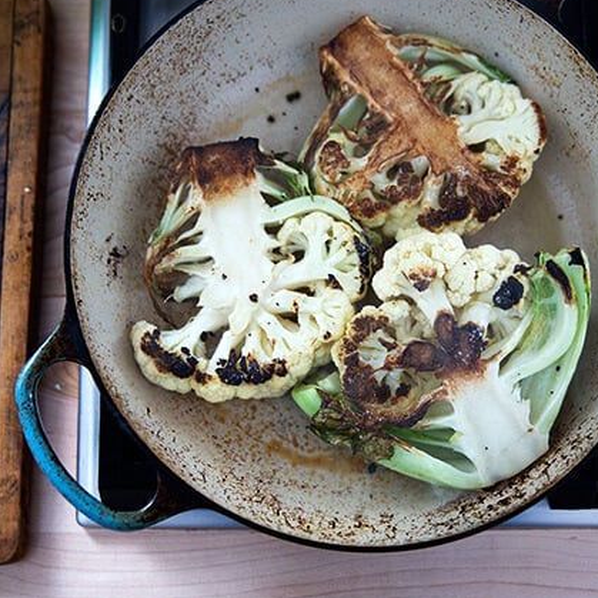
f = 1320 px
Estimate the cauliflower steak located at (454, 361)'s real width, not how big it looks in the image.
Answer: 131 mm
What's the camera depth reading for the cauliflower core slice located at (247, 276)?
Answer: 689 mm
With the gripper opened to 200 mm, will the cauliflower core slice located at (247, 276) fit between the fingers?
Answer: yes
